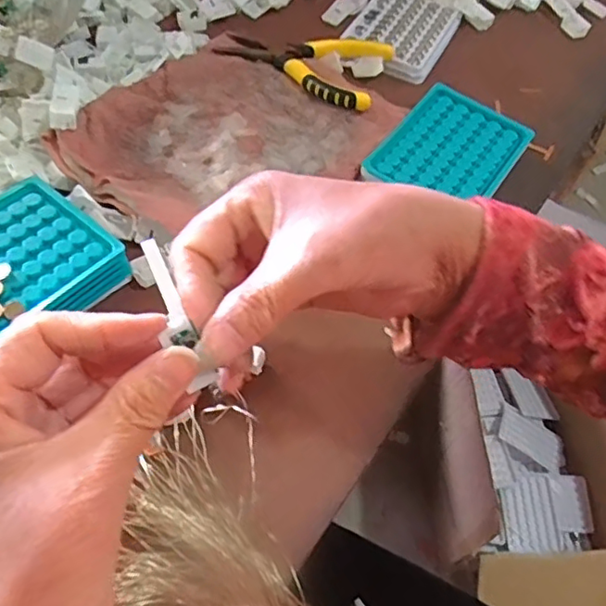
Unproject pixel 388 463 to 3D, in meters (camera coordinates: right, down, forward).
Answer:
(0.161, 0.301, 1.104)

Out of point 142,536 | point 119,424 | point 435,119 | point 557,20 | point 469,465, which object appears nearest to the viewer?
point 119,424

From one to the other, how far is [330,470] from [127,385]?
0.18 meters

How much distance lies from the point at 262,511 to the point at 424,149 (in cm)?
30.6

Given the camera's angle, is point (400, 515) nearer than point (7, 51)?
No

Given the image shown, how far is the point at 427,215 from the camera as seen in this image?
8.87 inches

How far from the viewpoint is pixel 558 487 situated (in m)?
1.05

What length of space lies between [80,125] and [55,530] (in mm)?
351

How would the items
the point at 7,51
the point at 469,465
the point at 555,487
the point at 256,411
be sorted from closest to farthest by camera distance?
the point at 256,411, the point at 7,51, the point at 469,465, the point at 555,487

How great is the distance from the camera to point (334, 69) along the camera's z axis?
0.53 meters

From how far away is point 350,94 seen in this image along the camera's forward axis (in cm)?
49.8

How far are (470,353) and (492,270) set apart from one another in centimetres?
4.7

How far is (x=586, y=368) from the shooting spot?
10.28 inches

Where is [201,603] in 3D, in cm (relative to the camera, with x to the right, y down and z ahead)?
(-4.7, 14.1, 27.5)

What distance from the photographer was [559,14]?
0.62 metres

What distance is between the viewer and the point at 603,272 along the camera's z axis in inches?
9.85

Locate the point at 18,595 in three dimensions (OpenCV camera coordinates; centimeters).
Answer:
(-7.8, 8.0, 16.2)

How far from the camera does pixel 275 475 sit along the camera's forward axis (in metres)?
0.34

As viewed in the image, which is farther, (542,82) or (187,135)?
(542,82)

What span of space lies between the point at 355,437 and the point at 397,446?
812 mm

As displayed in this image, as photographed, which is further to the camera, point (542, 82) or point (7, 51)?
point (542, 82)

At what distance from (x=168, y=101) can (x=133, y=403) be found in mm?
363

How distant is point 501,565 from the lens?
2.893 feet
